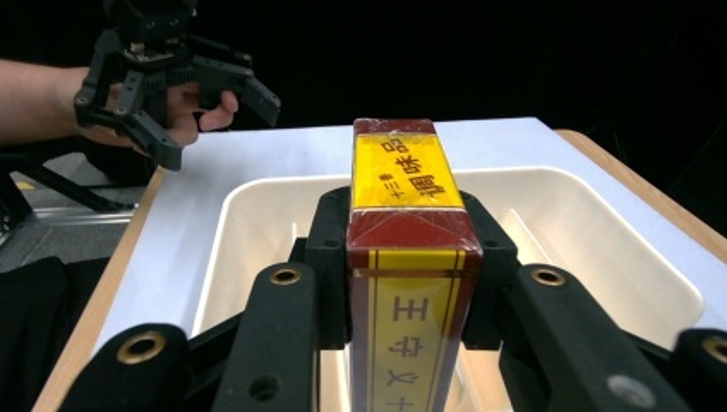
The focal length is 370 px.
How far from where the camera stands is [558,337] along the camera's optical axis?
55mm

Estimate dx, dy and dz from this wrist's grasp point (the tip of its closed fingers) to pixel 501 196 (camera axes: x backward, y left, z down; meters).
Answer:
(-0.154, -0.090, -0.013)

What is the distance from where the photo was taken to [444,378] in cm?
9.2

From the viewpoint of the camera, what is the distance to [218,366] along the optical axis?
66 mm

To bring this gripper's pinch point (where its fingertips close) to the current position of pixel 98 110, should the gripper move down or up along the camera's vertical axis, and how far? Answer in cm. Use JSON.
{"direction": "up", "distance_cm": 6.7}

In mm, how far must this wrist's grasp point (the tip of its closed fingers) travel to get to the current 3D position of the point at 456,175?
155

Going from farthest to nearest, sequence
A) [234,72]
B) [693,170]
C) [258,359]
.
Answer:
[693,170] → [234,72] → [258,359]

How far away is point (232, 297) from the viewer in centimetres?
19.9

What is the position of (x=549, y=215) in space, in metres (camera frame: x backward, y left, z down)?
(-0.270, -0.136, 0.007)

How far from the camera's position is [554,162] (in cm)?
44.0

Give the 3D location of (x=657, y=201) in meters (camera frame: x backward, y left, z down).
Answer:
(-0.417, -0.332, -0.004)

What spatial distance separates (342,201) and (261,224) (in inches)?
6.40

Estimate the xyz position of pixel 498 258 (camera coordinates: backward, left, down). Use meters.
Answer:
(-0.077, -0.028, 0.011)

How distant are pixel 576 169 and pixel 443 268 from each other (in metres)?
0.430

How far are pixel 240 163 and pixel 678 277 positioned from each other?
1.261 ft

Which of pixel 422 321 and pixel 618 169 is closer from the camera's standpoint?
pixel 422 321

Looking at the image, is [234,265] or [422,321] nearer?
[422,321]

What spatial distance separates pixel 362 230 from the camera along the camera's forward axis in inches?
2.98

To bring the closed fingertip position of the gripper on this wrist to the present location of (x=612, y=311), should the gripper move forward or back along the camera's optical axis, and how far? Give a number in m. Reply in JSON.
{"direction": "forward", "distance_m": 0.103}

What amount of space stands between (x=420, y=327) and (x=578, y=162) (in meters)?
0.442

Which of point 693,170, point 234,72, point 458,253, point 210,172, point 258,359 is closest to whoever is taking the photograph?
point 258,359

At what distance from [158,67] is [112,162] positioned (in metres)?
1.328

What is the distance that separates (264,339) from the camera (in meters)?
0.055

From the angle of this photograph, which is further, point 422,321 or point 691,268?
point 691,268

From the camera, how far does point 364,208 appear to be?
8.1 centimetres

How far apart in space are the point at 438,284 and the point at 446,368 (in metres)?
0.028

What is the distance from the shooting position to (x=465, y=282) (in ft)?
0.247
